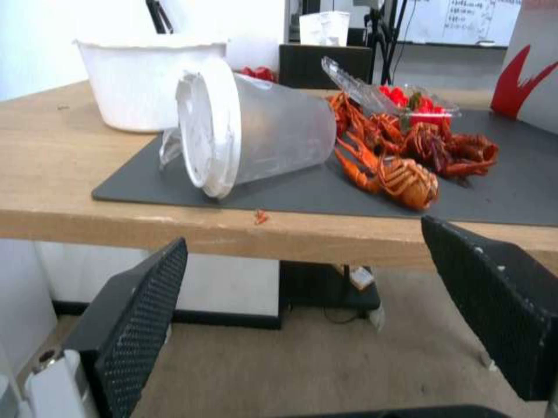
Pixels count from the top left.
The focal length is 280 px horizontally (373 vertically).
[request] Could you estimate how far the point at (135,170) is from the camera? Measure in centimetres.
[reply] 30.3 centimetres, roughly.
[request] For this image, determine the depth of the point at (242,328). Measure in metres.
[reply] The depth is 1.209 metres.
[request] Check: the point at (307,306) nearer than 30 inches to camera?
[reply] No.
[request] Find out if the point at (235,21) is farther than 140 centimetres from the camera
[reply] No.
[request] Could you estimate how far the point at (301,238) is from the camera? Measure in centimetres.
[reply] 23.1 centimetres, roughly.
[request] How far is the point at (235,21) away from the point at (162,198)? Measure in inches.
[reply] My estimate is 24.1 inches.
